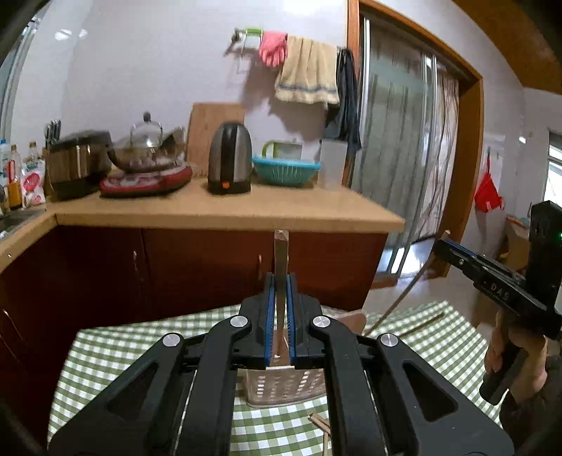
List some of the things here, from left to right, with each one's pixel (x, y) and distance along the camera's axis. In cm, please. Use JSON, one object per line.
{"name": "red induction cooker", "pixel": [119, 184], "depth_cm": 53.0}
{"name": "wooden cutting board", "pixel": [206, 118], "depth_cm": 86.2}
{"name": "black electric kettle", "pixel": [230, 168], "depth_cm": 61.6}
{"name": "pink rubber glove", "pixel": [273, 50], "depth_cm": 71.2}
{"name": "blue plastic basket", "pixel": [283, 172], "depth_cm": 78.7}
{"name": "beige towel", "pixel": [307, 75], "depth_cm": 81.3}

